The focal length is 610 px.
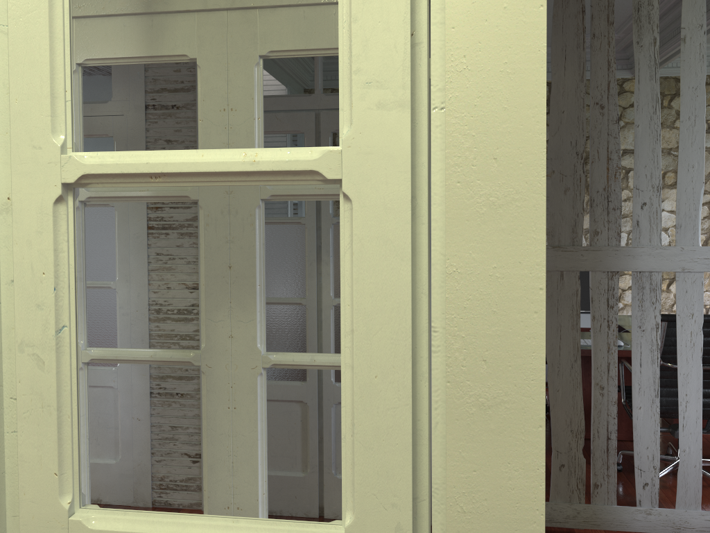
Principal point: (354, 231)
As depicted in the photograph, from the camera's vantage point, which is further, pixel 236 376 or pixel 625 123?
pixel 625 123

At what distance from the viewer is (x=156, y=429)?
10.7 ft

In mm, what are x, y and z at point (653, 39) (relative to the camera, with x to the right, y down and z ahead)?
(1397, -899, 2872)

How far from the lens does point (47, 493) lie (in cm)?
75

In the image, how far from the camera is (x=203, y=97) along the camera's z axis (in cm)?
159

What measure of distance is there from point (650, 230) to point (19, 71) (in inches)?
111

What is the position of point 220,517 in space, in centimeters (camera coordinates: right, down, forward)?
(-16, 34, 74)

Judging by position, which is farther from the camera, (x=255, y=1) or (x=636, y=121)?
(x=636, y=121)

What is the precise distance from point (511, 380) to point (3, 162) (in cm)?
66

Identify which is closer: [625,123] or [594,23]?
[594,23]

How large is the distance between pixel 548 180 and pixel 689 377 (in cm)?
114

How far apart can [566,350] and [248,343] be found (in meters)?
1.91

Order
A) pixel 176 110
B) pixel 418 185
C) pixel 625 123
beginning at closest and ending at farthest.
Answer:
pixel 418 185
pixel 176 110
pixel 625 123

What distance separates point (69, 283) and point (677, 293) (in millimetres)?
2853

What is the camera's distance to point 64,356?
746 mm

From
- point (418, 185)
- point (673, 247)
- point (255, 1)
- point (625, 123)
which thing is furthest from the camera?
point (625, 123)

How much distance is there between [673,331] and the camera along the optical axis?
3.23 m

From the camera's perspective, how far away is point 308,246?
311 cm

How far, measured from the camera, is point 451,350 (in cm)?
63

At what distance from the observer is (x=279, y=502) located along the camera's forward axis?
3.17 m

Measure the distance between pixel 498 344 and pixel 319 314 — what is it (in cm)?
255

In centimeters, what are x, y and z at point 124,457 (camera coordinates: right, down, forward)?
(-123, 121, 329)

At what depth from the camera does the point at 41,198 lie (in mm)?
735
